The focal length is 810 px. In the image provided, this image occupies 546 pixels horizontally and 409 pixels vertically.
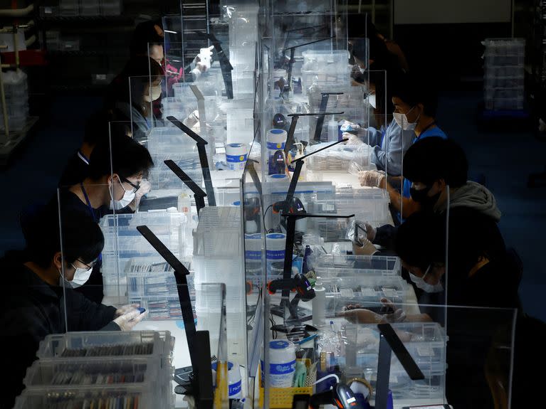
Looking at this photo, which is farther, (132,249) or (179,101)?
(179,101)

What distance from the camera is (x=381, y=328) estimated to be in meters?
2.35

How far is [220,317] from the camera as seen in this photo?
2.26 meters

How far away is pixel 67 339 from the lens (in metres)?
2.13

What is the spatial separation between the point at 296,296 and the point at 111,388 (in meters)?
1.07

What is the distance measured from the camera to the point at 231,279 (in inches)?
100

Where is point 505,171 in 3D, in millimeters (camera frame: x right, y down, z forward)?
(2205, -318, 7669)

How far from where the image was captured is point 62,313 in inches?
105

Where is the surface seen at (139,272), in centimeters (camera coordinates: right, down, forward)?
(-52, 26, 313)

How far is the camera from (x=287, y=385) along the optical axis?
2.46 meters

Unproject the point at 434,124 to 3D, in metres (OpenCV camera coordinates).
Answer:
(0.98, -0.49, 4.91)

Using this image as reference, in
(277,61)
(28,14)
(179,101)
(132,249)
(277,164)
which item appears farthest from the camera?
(28,14)

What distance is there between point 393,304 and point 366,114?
2.45m

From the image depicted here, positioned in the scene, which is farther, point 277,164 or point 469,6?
point 469,6

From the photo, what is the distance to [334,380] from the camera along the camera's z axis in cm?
252

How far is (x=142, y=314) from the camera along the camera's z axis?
2996 millimetres

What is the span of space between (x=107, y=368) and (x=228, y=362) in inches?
16.4

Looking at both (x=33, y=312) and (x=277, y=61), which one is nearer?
(x=33, y=312)

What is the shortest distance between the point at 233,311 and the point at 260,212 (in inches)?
35.1

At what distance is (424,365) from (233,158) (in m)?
2.33

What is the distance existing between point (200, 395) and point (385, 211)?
2112 millimetres

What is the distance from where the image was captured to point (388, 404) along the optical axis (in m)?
2.38

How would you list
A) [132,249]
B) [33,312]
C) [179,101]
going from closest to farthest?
[33,312] < [132,249] < [179,101]
